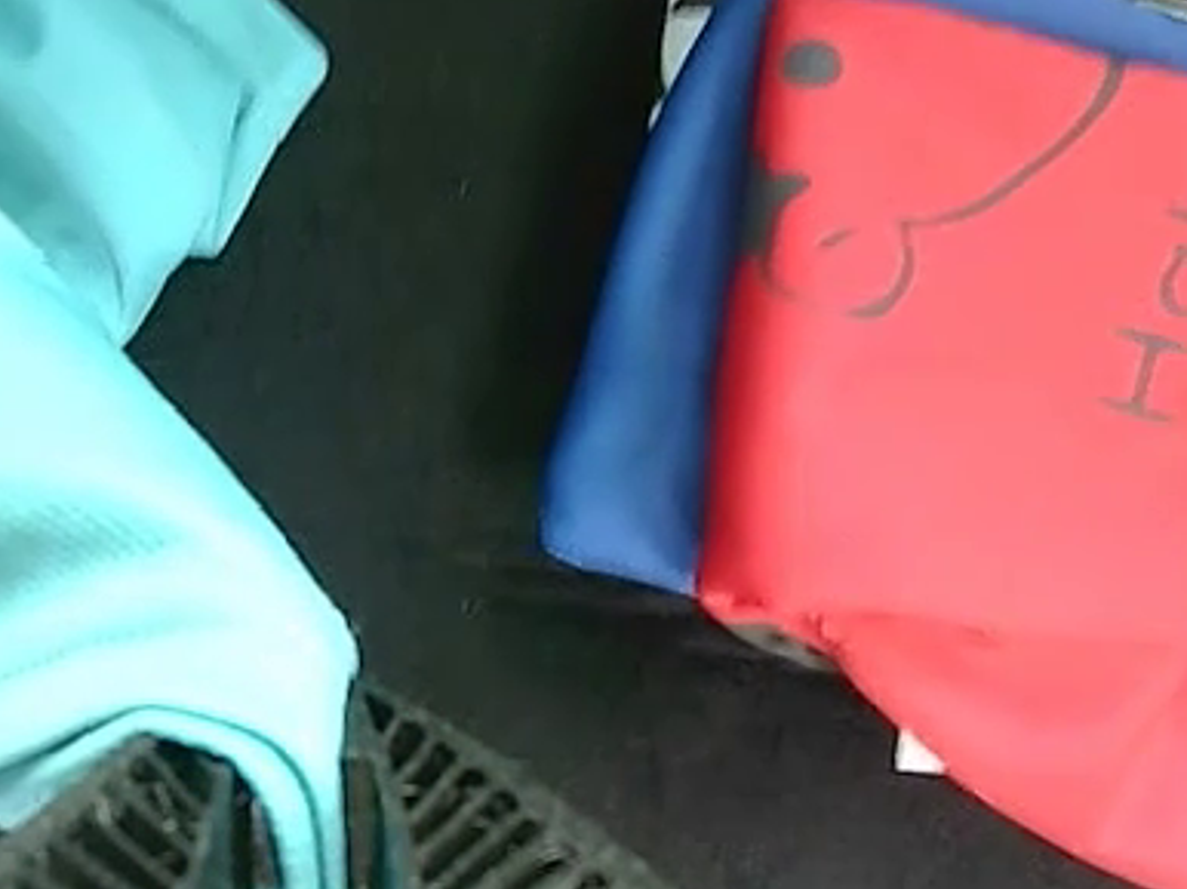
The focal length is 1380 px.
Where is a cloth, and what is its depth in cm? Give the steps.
Location: (1044, 407)
Edges: (1019, 818), (1122, 59)
Apparent size = √((1122 - 1019)² + (818 - 59)²) = 766 px
True size ≈ 13.8 cm
Depth = focal length × true size / apparent size = 1380 × 13.8 / 766 = 24.9 cm
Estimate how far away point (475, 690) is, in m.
0.30
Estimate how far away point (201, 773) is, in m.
0.12
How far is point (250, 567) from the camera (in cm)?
13.0
